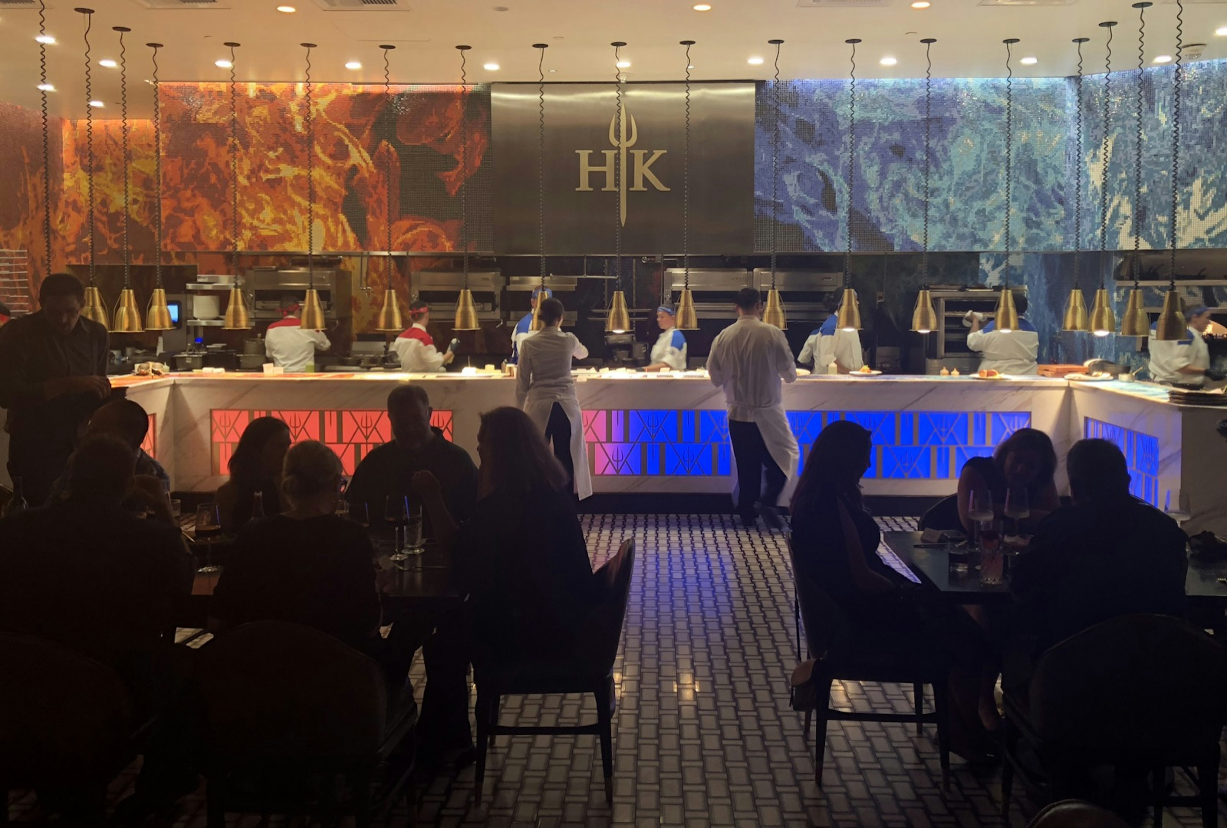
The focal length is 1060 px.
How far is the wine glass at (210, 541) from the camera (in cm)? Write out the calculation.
Endpoints: (204, 503), (211, 570)
Physical size ≈ 25.0 cm
Size in the image = √((211 − 204)² + (570 − 503)²) = 67 px
Depth = focal length × physical size / size in the image = 1060 × 25.0 / 67 = 395.5 cm
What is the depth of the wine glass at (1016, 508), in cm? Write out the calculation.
Endpoints: (1014, 486), (1014, 536)
Physical size ≈ 20.7 cm
Size in the image = 536 − 486 = 50 px
Depth = focal length × physical size / size in the image = 1060 × 20.7 / 50 = 438.8 cm
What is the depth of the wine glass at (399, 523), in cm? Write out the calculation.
Endpoints: (397, 494), (396, 561)
Physical size ≈ 24.2 cm
Size in the image = √((397 − 396)² + (561 − 494)²) = 67 px
Depth = focal length × physical size / size in the image = 1060 × 24.2 / 67 = 382.9 cm
